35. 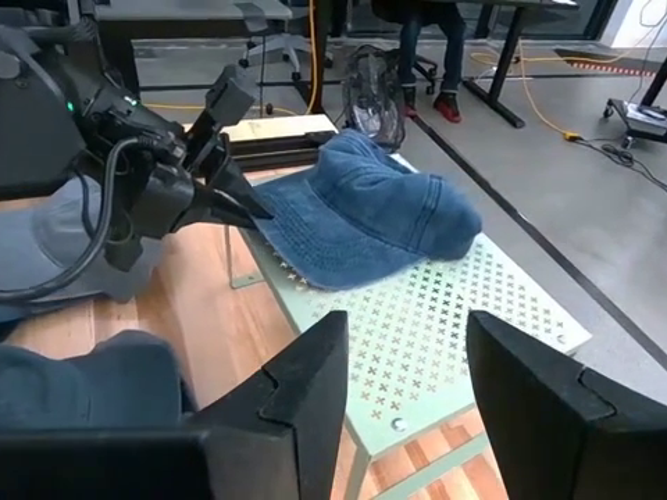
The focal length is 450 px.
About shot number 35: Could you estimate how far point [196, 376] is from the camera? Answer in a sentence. It's roughly 0.49 metres from the lens.
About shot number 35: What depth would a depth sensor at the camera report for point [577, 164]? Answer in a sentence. The camera is 2.79 metres from point [577, 164].
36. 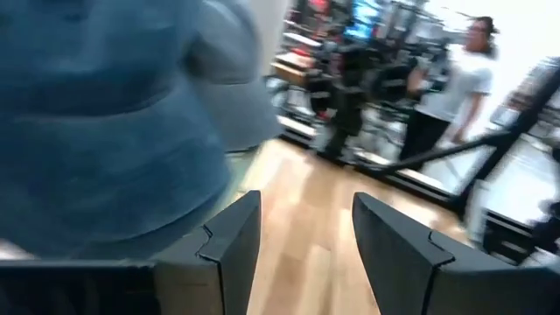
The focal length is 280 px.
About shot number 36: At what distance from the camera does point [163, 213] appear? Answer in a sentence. That's 0.19 metres.
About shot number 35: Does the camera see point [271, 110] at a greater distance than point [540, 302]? Yep
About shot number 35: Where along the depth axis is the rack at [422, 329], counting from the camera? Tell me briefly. Approximately 0.37 metres.
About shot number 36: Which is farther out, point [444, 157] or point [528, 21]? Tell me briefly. Probably point [528, 21].
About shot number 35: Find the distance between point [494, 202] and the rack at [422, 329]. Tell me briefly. Roughly 2.17 metres in a straight line.
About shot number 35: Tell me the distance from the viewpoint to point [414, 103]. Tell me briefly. 3.22 metres.
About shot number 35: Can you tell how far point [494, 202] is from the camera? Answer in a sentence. Its depth is about 2.36 metres.
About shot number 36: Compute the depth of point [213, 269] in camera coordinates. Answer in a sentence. Point [213, 269] sits about 0.06 metres away.
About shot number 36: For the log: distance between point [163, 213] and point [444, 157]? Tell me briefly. 0.75 metres or so.
